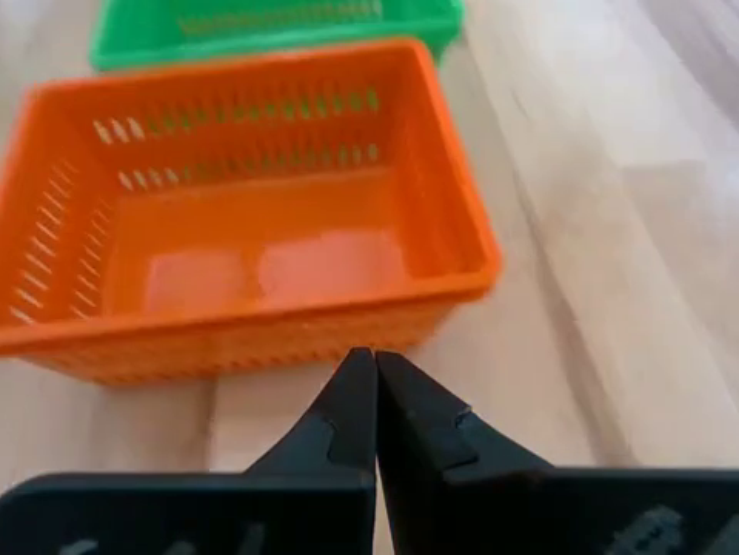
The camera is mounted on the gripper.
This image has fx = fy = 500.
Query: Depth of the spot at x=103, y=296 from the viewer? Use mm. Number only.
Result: 201
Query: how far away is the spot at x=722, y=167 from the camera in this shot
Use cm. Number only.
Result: 24.9
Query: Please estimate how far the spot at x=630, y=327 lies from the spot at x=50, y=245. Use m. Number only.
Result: 0.223
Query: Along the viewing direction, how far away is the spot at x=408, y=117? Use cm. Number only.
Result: 20.6
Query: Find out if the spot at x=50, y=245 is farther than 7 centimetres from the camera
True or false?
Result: True
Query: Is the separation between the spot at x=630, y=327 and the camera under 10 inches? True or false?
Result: True
